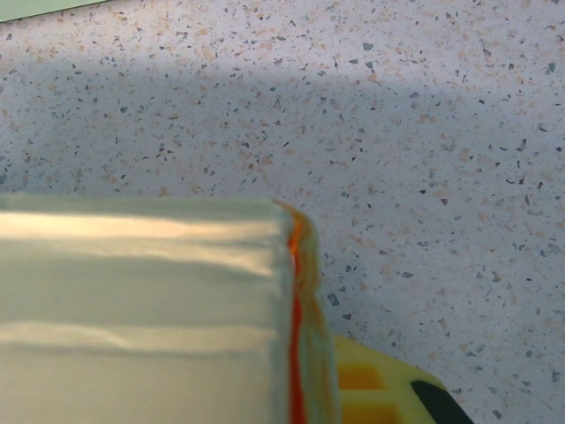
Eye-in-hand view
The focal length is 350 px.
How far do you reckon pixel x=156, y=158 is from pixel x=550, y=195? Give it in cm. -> About 15.4 cm
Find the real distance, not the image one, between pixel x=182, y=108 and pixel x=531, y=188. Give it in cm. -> About 14.3 cm
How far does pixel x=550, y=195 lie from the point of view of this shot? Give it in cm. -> About 12.5 cm
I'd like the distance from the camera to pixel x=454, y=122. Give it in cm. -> About 13.5 cm
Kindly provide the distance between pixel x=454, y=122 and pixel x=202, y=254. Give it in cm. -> About 11.3 cm
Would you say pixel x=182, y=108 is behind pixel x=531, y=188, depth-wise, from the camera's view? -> Yes
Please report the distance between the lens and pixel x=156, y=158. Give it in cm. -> About 14.6 cm
